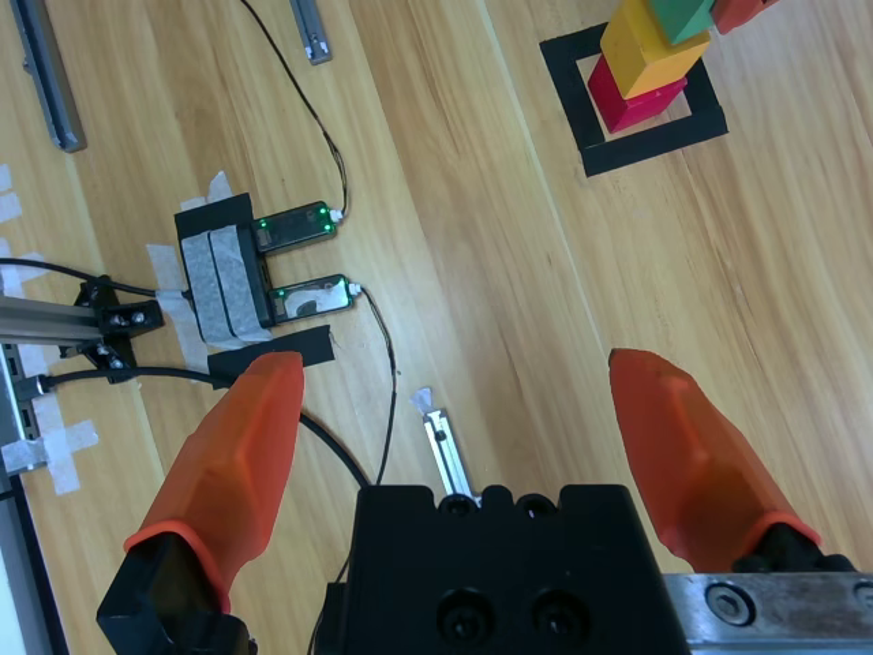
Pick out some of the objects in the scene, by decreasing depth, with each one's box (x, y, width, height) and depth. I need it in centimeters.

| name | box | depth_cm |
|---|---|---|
| red block | [588, 56, 99, 78] | 34.7 |
| yellow block | [602, 0, 109, 100] | 29.2 |

